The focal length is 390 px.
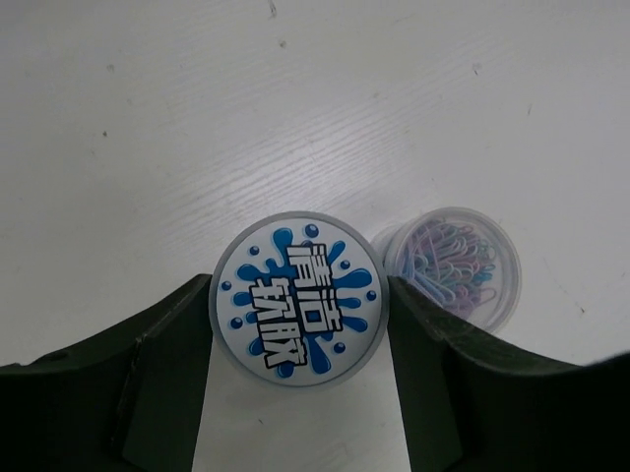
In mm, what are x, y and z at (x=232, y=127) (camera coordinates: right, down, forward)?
(-45, -61, 204)

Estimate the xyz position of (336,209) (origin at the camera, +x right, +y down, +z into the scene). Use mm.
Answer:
(10, -17, 207)

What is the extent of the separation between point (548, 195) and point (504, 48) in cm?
9.4

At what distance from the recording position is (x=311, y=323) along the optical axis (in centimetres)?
13.1

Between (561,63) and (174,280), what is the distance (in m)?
0.26

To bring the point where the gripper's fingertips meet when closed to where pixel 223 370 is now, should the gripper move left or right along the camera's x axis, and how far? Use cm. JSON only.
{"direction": "left", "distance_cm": 4.1}

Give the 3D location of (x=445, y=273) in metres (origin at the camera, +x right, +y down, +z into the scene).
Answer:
(0.051, 0.013, 0.155)

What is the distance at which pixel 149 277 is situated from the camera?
191 millimetres

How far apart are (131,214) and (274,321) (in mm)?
109

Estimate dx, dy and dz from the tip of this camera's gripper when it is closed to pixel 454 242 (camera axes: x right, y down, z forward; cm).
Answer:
(6.1, -1.6, 0.7)

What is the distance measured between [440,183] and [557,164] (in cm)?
7.7

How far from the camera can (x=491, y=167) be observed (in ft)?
0.73

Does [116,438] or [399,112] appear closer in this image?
[116,438]

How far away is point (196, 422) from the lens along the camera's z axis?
11.7 cm

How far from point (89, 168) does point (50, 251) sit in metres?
0.04

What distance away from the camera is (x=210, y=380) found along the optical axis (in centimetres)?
19.0

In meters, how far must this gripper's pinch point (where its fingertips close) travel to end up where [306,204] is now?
0.07

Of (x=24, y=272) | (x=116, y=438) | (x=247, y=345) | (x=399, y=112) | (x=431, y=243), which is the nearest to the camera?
(x=116, y=438)

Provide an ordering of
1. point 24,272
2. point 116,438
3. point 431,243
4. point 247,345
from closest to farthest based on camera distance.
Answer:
1. point 116,438
2. point 247,345
3. point 431,243
4. point 24,272

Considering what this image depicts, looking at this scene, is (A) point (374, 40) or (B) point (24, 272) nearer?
(B) point (24, 272)

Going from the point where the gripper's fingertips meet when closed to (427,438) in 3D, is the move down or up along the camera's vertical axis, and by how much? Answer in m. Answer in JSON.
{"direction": "down", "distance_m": 0.031}

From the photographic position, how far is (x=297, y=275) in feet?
0.43

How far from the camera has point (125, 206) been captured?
193 mm

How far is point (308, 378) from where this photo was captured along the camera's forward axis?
0.426ft

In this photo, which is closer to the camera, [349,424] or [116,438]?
[116,438]

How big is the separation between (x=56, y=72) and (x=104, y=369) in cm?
19.3

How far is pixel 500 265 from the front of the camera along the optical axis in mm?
159
